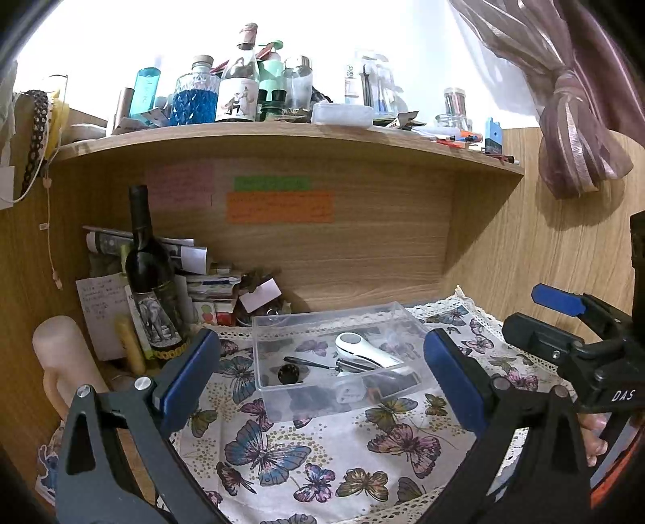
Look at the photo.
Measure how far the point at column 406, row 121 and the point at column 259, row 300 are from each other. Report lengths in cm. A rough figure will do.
Around 37 centimeters
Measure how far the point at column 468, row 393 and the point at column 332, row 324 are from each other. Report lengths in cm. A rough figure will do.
Around 37 centimeters
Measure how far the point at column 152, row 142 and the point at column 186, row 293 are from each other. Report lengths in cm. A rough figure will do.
Around 22 centimeters
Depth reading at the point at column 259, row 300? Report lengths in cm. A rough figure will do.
Around 43 centimeters
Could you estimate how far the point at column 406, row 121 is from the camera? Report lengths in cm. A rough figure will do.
Around 25 centimeters
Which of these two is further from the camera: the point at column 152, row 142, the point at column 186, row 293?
The point at column 186, row 293
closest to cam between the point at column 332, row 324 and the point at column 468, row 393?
The point at column 468, row 393
